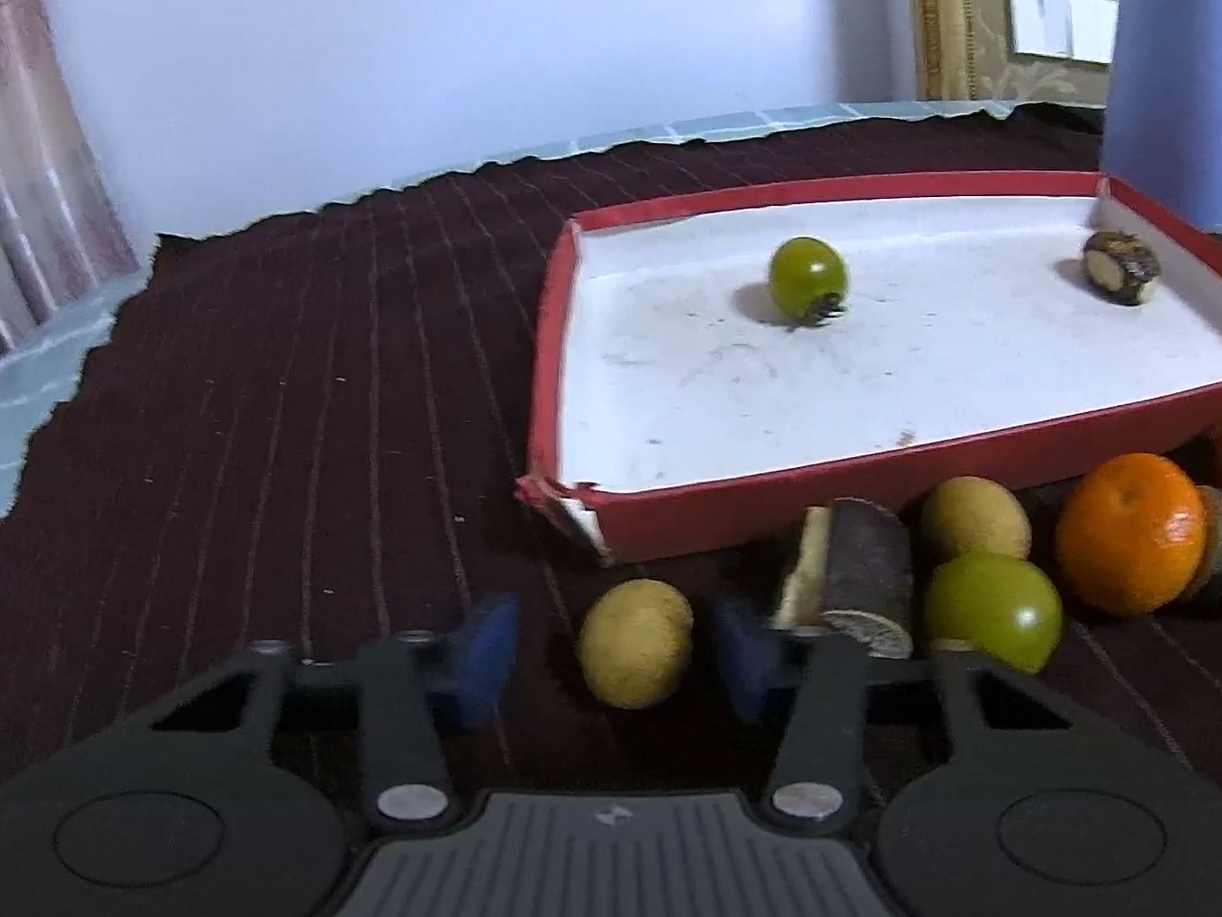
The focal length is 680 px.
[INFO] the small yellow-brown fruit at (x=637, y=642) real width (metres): 0.024
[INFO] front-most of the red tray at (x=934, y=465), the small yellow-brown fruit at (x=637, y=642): small yellow-brown fruit
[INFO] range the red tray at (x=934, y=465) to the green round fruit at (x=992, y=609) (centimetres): 4.8
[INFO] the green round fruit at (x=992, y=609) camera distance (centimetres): 12.3
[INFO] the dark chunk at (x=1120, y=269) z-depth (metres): 0.234
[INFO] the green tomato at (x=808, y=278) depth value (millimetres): 249
